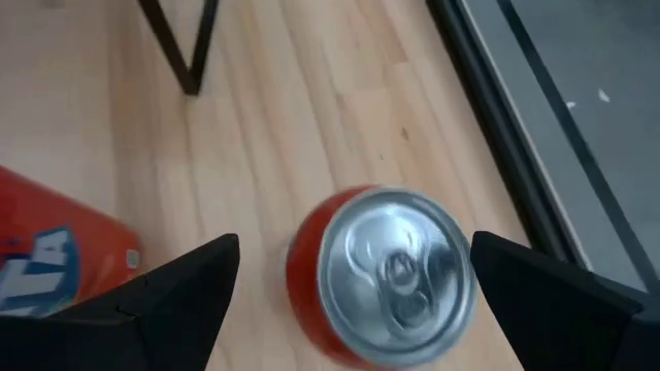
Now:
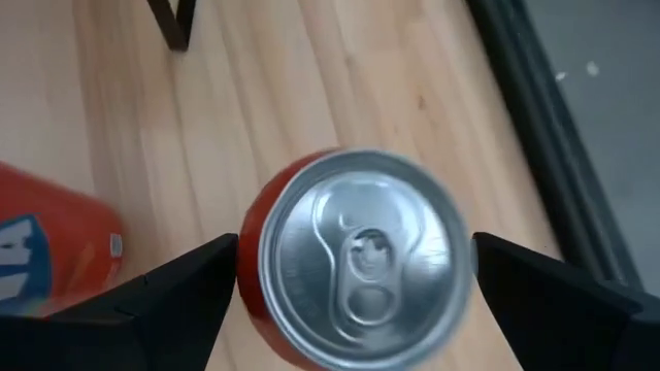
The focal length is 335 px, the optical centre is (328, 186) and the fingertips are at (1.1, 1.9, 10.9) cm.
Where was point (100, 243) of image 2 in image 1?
[118, 255]
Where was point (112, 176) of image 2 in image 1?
[132, 200]
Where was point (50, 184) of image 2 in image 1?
[80, 205]
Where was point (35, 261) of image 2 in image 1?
[69, 263]
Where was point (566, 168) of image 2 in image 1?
[539, 181]
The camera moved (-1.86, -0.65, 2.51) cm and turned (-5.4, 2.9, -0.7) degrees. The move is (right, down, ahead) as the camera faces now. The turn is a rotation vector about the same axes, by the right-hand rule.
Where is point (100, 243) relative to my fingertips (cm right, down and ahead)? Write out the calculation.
In image 1: (118, 255)
Lens distortion: small
Corrected for the turn = (118, 255) rotated by (5.4, -2.9, 0.7) degrees = (96, 222)
Parallax in y = 222 - 243 = -21 px
Pixels from centre = 222 - 186 = 36 px
Depth = (focal length · move down - pixels from centre · move ahead) / parallax = (335 · (-0.65) - 36 · 2.51) / (-21) = (-217.75 - 90.36) / (-21) = -308.11 / (-21) = 14.7 cm
Right of the camera = (x - centre x) · depth / focal length = (100 - 328) · 14.7 / 335 = -10.0 cm
Down from the camera = (y - centre y) · depth / focal length = (243 - 186) · 14.7 / 335 = 2.5 cm
Offset = (right, down, depth) - fingertips = (-10.0, 2.5, 14.7) - (1.1, 1.9, 10.9) = (-11.1, 0.6, 3.8) cm
If I closed now, would that point be between the fingertips? no
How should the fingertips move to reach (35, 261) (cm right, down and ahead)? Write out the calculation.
In image 1: (69, 263)
Lens distortion: small
Corrected for the turn = (69, 263) rotated by (5.4, -2.9, 0.7) degrees = (45, 230)
Parallax in y = 230 - 261 = -31 px
Pixels from centre = 230 - 186 = 44 px
Depth = (focal length · move down - pixels from centre · move ahead) / parallax = (335 · (-0.65) - 44 · 2.51) / (-31) = (-217.75 - 110.44) / (-31) = -328.19 / (-31) = 10.6 cm
Right of the camera = (x - centre x) · depth / focal length = (35 - 328) · 10.6 / 335 = -9.3 cm
Down from the camera = (y - centre y) · depth / focal length = (261 - 186) · 10.6 / 335 = 2.4 cm
Offset = (right, down, depth) - fingertips = (-9.3, 2.4, 10.6) - (1.1, 1.9, 10.9) = (-10.4, 0.5, -0.3) cm
If I closed now, would that point be between the fingertips? no
